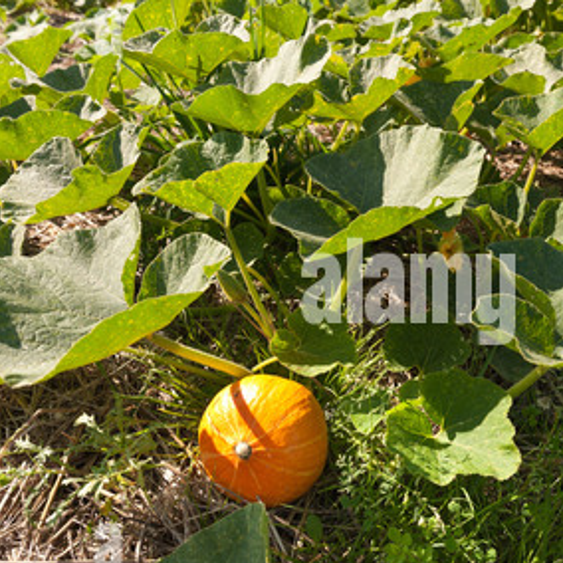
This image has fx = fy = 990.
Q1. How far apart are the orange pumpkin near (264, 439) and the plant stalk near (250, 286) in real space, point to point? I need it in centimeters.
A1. about 22.4 centimeters

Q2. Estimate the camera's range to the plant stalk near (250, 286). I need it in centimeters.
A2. about 138.1 centimeters

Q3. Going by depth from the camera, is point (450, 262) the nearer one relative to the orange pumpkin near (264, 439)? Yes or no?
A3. no

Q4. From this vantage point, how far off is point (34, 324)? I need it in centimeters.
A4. about 128.1 centimeters

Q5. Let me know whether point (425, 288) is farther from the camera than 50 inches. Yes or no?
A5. yes

